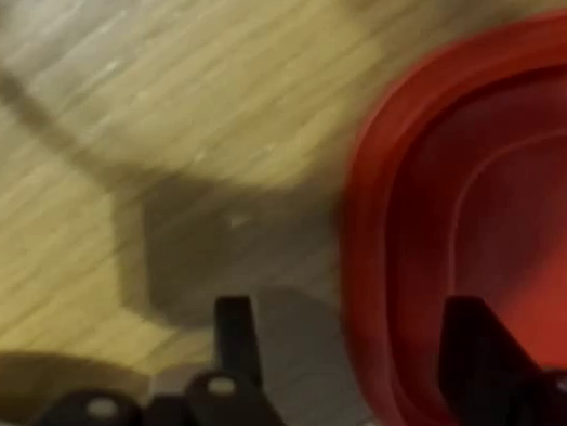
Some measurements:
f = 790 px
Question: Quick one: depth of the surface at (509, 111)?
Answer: 16.9 centimetres.

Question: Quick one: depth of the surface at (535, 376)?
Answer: 13.3 centimetres.

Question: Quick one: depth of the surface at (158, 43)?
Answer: 15.3 centimetres.

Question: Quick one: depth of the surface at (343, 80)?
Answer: 16.3 centimetres.

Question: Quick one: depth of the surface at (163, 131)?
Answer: 16.1 centimetres.

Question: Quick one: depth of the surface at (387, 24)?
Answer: 16.0 centimetres.

